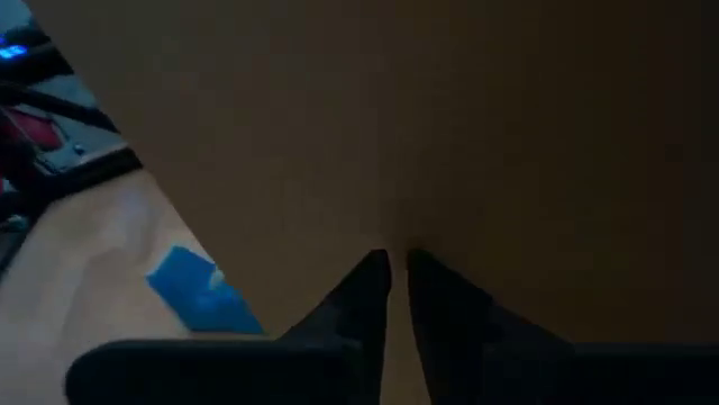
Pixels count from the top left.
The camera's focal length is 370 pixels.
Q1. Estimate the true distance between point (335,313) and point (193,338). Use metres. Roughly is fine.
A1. Approximately 0.31 m.

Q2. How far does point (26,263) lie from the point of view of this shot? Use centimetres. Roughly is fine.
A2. Approximately 48 cm.

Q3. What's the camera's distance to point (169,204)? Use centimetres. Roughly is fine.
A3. Approximately 53 cm.

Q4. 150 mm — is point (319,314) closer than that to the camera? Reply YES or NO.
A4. YES.

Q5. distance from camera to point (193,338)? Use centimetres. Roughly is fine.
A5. Approximately 32 cm.

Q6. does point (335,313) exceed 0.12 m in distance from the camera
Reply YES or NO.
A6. NO.

